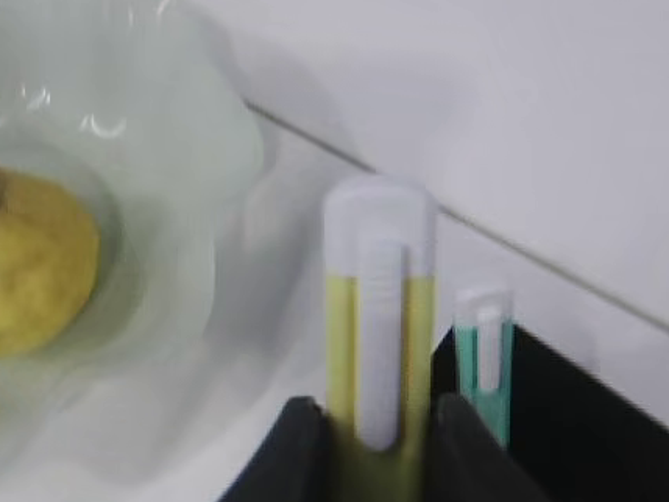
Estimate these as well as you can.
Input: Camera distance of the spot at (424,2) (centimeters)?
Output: 38.4
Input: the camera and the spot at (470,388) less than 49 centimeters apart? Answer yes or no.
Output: Yes
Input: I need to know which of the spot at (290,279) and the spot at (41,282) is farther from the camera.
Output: spot at (290,279)
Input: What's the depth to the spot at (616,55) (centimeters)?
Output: 36.7
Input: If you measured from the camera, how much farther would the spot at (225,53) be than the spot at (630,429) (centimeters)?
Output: 18.1
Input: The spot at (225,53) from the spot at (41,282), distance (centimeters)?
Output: 15.4
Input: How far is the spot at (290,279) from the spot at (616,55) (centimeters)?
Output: 19.3
